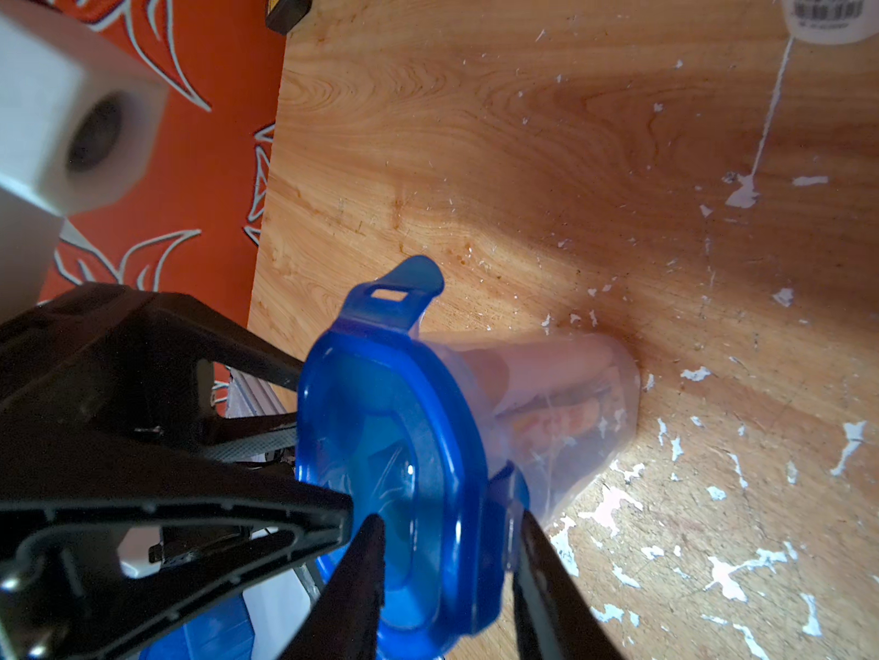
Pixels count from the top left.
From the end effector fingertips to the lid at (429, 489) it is 1.3 centimetres.
